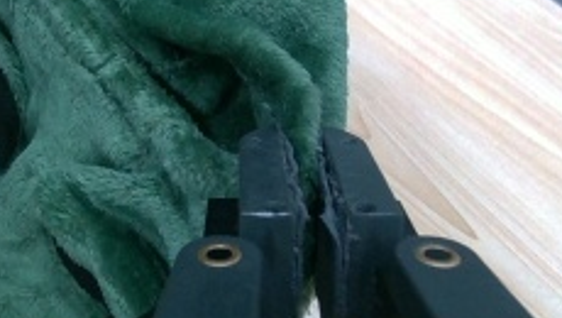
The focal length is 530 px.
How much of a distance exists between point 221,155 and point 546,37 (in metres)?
0.30

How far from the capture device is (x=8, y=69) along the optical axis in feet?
0.52

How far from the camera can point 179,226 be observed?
0.11 m

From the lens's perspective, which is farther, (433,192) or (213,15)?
(433,192)

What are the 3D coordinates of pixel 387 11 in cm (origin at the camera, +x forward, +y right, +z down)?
(33.6, 6.7, -9.4)

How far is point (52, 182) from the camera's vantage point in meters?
0.13

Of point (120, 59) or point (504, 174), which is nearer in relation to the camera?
point (120, 59)

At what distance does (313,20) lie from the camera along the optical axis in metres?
0.12

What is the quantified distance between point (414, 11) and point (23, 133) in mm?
257

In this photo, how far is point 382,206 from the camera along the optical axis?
80 mm

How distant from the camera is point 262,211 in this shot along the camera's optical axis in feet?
0.26

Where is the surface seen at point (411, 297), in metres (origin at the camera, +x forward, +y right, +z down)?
(0.067, 0.016, 0.017)

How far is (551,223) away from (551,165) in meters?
0.04

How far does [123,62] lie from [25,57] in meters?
0.04

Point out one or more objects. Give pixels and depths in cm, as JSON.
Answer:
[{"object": "garment", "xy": [103, 123], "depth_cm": 12.8}]

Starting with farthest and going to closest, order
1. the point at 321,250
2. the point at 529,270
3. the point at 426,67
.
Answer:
the point at 426,67
the point at 529,270
the point at 321,250

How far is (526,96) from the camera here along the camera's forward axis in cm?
31.9

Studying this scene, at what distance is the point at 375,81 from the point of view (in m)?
0.31
